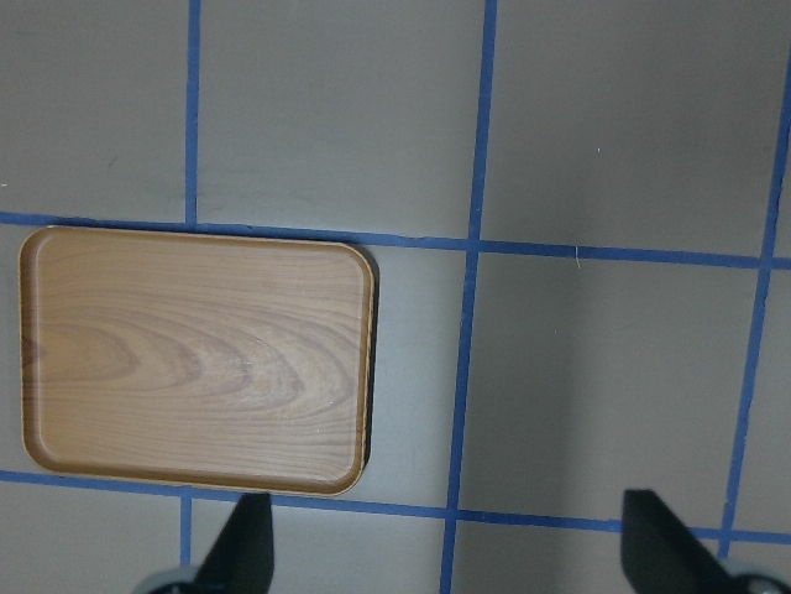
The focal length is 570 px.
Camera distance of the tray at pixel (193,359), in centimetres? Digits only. 50.7
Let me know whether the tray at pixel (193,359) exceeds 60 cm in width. No.
